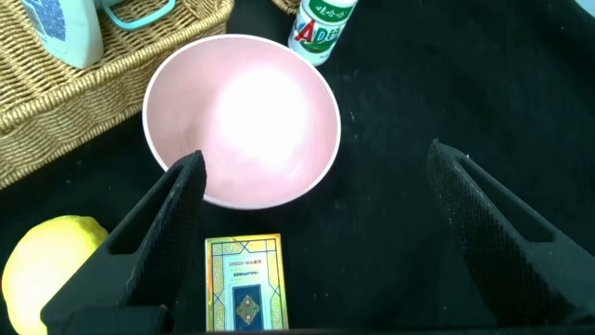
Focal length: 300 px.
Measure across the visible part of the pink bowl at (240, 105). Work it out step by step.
Real size ≈ 14.8 cm
Edge pixels: (163, 62), (321, 178)
Size in pixels = √((321 - 163)² + (178 - 62)²) = 196 px
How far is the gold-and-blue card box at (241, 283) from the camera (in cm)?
23.0
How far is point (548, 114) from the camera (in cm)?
41.7
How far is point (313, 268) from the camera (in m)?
0.263
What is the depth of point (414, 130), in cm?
35.1
